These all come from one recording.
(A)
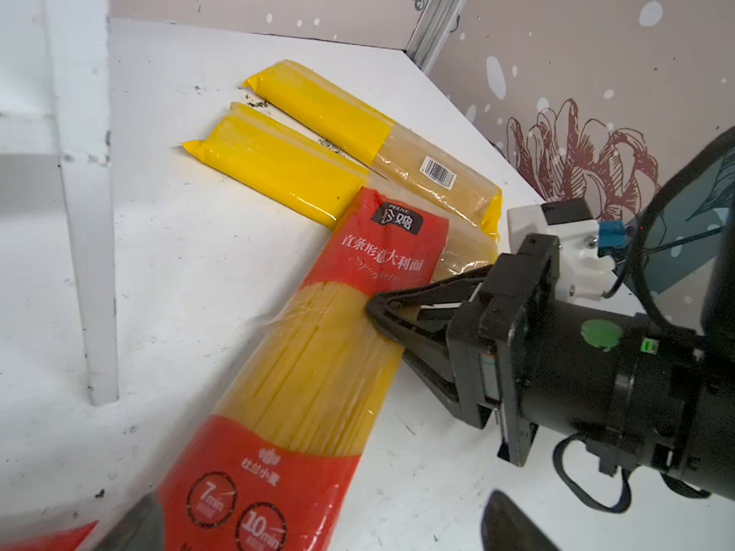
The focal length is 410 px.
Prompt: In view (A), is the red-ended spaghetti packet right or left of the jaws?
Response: Left.

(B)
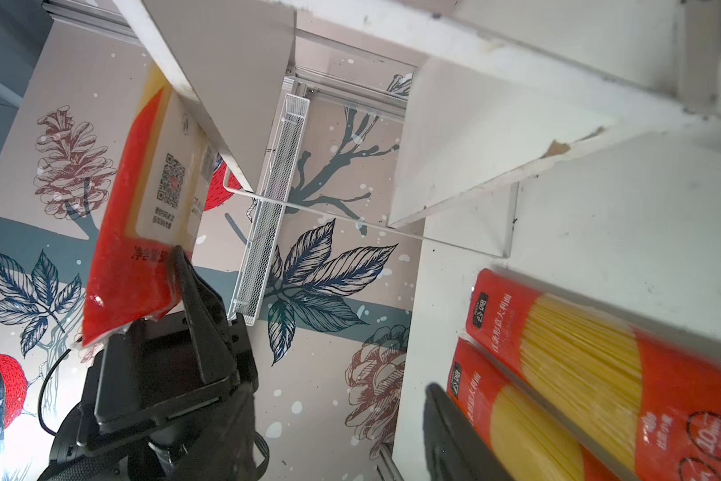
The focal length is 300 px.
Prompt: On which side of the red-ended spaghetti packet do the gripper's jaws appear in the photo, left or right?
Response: Left.

